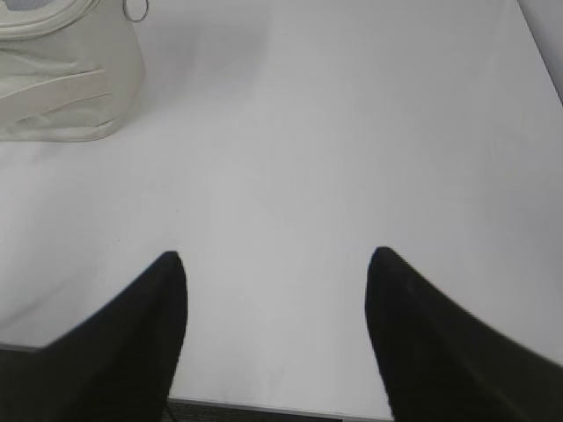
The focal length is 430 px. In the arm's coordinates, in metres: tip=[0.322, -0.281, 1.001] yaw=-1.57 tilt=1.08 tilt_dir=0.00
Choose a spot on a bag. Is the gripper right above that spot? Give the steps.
Bag: at (66, 83)
Where the gripper would land: below the picture
Error right in the picture ≈ -0.191 m
Error up in the picture ≈ 0.278 m
Picture right, in the arm's axes = (cos(yaw), sin(yaw)) = (cos(-1.57), sin(-1.57)) = (0.001, -1.000)
Picture up, in the arm's axes = (-sin(yaw), cos(yaw)) = (1.000, 0.001)
Move = error right * picture right + error up * picture up = -0.191 * (0.001, -1.000) + 0.278 * (1.000, 0.001) = (0.278, 0.191) m
New position = tip + move = (0.322, -0.281) + (0.278, 0.191) = (0.600, -0.090) m
Distance to move = sqrt(0.278^2 + 0.191^2) = 0.337 m
Lined up (within 0.02 m)? 0.337 >= 0.02, so no
